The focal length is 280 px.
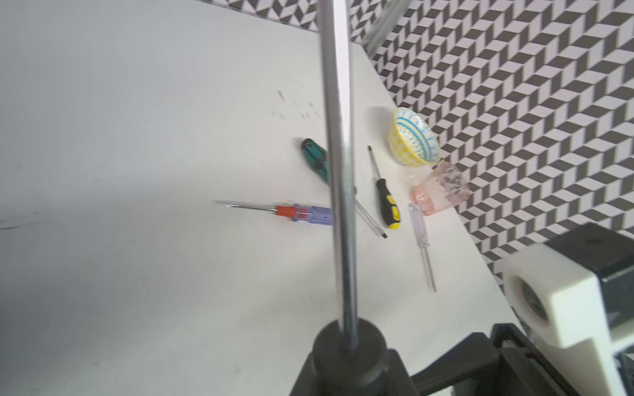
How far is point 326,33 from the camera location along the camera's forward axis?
0.154 ft

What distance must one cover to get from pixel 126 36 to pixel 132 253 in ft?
0.834

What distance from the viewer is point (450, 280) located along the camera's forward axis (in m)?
0.469

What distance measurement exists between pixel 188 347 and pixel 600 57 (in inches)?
27.90

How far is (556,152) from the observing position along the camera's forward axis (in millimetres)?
500

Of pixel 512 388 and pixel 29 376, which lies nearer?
pixel 512 388

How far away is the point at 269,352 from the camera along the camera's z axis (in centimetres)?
26.8

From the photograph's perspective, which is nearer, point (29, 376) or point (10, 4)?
point (29, 376)

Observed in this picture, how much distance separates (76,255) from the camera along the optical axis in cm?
22.9

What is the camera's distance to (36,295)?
208 millimetres

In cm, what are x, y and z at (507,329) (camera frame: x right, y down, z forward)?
(12.3, 7.9, 16.9)

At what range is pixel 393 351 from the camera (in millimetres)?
85

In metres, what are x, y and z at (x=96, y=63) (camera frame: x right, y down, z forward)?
(-0.231, -0.133, 0.310)

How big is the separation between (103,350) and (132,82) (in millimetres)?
253

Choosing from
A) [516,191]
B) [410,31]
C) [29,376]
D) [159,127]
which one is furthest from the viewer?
[410,31]

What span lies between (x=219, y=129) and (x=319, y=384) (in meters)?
0.330

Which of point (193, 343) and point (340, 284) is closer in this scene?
point (340, 284)

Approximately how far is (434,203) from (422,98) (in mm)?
307

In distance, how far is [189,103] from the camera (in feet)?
1.142

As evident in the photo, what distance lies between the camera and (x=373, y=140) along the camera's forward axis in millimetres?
532

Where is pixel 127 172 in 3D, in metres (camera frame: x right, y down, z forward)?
(-0.178, -0.022, 0.275)

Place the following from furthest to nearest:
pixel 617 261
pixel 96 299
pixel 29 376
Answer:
1. pixel 96 299
2. pixel 29 376
3. pixel 617 261

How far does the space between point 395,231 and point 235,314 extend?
0.912 ft
